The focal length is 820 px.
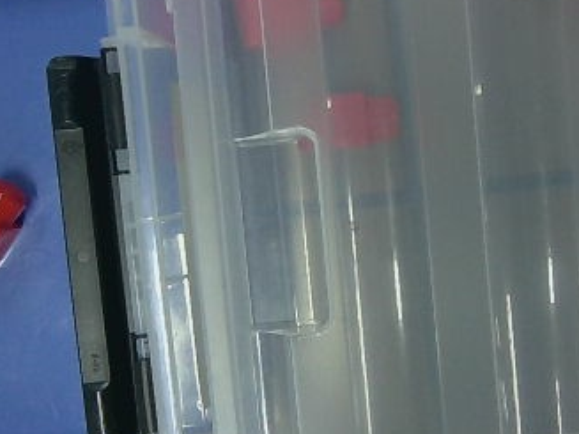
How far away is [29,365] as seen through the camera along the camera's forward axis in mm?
529

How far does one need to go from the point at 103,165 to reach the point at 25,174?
0.18 metres

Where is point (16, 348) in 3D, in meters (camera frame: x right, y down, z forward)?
(-0.171, 0.082, 0.529)

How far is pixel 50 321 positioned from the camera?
20.70 inches

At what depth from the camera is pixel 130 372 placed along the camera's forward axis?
1.199ft

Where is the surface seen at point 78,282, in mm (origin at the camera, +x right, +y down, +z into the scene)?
(-92, 29, 368)

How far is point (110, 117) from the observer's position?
35.0 cm

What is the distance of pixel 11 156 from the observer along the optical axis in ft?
1.71

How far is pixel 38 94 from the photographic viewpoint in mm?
516

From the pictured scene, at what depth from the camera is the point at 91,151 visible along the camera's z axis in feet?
1.19

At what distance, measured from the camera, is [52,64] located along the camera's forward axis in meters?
0.36

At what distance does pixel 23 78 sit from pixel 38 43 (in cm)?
2.4

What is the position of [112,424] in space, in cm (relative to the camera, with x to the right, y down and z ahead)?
(-7.7, 9.1, 36.7)

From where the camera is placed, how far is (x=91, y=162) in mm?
363
